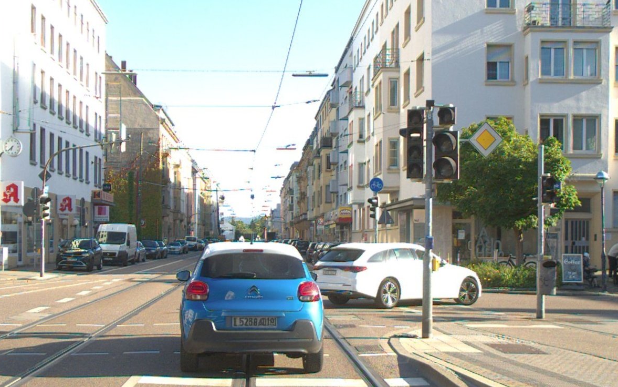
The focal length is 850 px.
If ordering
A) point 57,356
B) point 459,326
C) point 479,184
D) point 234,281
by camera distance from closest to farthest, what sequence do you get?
point 234,281
point 57,356
point 459,326
point 479,184

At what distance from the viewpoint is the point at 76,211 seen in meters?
50.2

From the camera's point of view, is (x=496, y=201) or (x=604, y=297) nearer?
(x=604, y=297)

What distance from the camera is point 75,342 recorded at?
1284 centimetres

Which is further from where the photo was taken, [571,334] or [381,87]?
[381,87]

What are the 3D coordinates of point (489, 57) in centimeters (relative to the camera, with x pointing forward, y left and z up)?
(4031, -843, 605)

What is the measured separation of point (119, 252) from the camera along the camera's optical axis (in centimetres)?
5023

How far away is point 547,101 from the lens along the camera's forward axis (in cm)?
3919

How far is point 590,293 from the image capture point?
27.7 metres

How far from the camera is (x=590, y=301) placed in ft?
77.2

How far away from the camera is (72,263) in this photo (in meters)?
41.3

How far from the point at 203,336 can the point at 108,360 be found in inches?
81.8

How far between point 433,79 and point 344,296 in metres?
22.0

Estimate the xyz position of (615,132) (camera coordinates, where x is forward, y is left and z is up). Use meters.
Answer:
(44.42, -15.77, 2.98)

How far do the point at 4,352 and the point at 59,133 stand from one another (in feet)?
135

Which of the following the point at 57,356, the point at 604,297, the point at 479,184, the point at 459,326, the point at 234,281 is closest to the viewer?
the point at 234,281

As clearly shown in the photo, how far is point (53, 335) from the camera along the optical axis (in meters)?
13.5

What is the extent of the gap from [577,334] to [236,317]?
778 cm

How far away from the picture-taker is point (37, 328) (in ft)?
48.7

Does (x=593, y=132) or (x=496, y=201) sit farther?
(x=593, y=132)

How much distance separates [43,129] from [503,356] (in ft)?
133

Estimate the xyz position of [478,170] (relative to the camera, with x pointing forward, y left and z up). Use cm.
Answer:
(2970, -588, 77)

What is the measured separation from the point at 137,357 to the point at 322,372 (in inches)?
108
